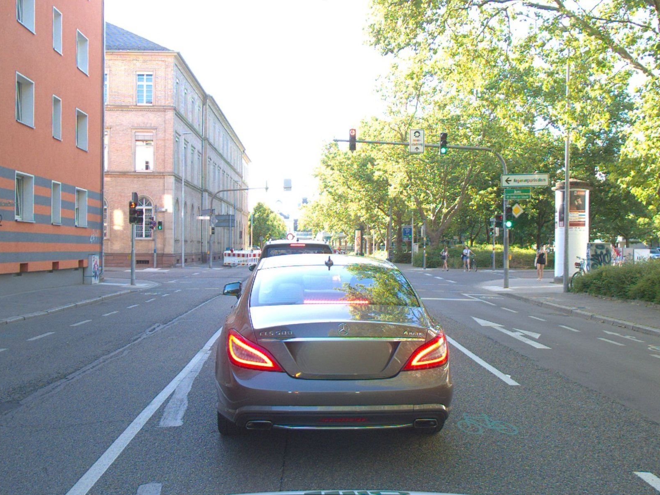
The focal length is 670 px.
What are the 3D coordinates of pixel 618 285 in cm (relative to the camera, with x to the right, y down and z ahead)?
(832, 105, 1935)

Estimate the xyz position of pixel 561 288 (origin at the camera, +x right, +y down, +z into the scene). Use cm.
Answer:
(866, 145, 2506)

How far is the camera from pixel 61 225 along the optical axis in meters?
22.4

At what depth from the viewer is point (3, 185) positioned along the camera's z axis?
18.2m

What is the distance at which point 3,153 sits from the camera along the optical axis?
18.3 metres

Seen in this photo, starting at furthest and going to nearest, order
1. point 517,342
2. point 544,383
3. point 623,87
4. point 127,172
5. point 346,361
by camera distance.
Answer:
point 127,172
point 623,87
point 517,342
point 544,383
point 346,361

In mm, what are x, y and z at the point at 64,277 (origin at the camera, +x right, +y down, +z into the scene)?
(-9361, 1025, 23357)

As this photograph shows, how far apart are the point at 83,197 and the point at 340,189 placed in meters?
49.9

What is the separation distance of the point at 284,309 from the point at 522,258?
4592 centimetres

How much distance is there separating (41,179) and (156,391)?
15.8 meters

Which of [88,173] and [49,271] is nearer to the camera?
[49,271]

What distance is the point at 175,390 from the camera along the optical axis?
7.16 meters

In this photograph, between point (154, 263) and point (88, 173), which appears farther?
point (154, 263)

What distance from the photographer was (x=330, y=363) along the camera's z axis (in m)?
4.58

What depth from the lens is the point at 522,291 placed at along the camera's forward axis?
23243 mm

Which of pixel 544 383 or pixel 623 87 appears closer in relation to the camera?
pixel 544 383

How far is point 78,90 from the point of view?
2420 centimetres

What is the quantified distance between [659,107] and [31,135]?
1761cm

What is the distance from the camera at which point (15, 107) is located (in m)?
18.9

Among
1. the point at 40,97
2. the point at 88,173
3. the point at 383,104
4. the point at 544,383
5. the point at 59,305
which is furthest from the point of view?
the point at 383,104

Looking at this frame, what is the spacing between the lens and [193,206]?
2053 inches

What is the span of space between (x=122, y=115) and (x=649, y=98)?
35118 mm

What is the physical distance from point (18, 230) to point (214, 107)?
4200 cm
